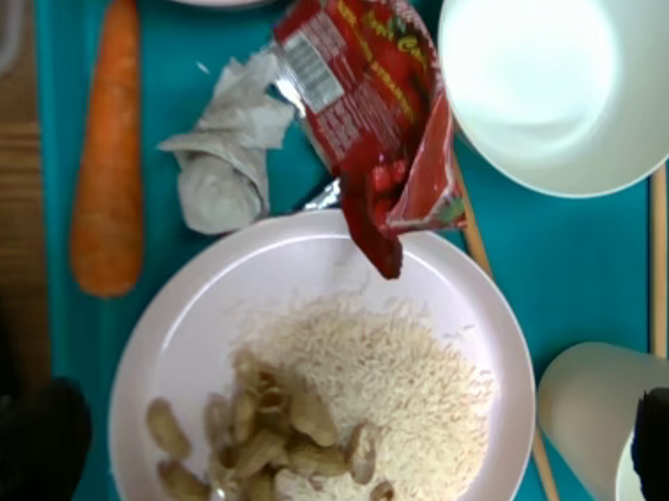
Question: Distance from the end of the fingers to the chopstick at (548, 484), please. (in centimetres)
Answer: 23.9 cm.

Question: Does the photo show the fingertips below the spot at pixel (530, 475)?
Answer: No.

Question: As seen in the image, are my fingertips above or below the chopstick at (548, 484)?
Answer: The fingertips appear above the chopstick at (548, 484) in the image.

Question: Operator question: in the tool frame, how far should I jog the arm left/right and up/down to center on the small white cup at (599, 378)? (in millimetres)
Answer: Move the gripper 102 mm right and 103 mm down.

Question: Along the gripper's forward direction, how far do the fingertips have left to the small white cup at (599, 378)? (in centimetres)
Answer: About 11.8 cm along the axis.

